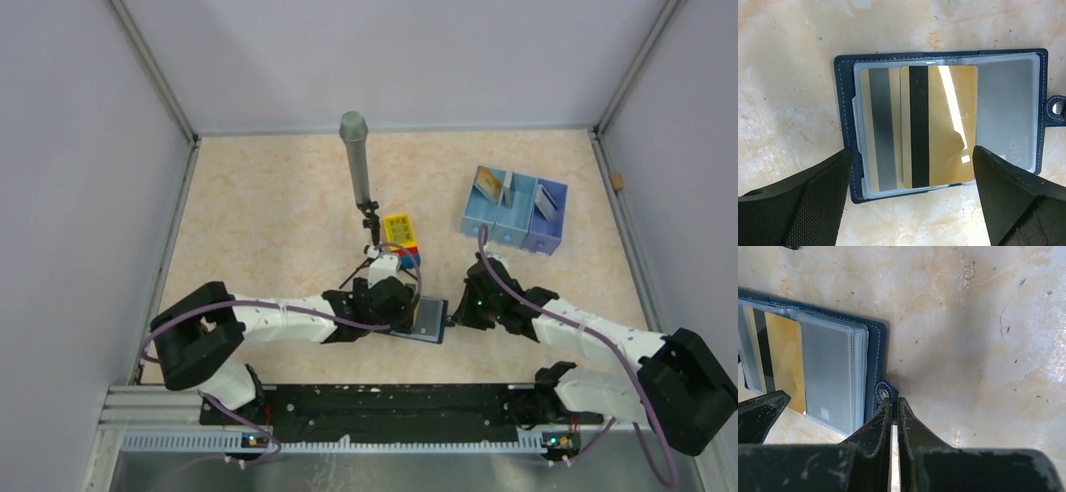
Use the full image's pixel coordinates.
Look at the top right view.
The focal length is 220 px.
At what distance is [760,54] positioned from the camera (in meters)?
0.138

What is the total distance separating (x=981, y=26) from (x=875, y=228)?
6.79 inches

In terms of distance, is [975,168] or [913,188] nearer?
[975,168]

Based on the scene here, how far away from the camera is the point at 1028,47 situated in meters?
0.167

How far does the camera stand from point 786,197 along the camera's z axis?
74 millimetres

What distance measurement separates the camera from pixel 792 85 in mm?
145

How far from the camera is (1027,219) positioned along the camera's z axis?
0.248 feet

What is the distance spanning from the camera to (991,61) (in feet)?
0.533

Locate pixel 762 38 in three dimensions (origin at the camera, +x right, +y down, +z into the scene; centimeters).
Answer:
(-8.4, -5.1, 13.7)

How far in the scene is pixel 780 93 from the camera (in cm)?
14.4

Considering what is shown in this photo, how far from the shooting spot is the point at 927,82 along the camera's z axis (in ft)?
0.486

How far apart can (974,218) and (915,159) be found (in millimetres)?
85

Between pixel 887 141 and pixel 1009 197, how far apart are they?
8.8cm

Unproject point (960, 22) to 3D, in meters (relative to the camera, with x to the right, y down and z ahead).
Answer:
(0.042, -0.071, 0.155)

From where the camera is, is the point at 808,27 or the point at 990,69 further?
the point at 990,69

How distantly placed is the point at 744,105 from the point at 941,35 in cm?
13.6

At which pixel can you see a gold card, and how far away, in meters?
[944, 128], 0.155 meters
